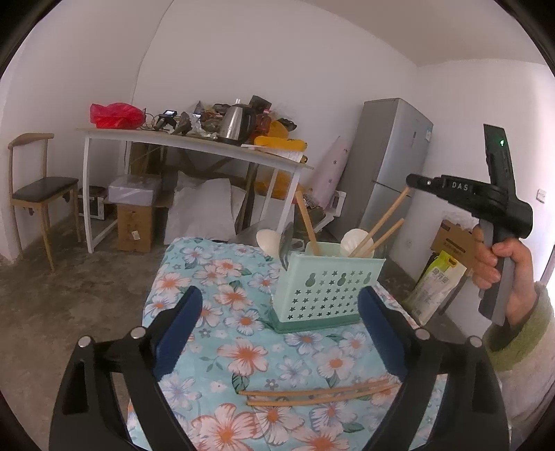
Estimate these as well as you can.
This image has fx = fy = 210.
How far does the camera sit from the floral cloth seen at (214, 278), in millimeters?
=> approx. 394 mm
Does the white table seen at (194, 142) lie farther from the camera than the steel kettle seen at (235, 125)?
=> no
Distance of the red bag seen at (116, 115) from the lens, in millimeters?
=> approx. 657 mm
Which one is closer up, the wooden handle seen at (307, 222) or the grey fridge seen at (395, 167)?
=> the wooden handle
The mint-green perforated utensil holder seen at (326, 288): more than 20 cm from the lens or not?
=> yes
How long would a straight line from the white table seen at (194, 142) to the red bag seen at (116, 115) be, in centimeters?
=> approx. 45 cm
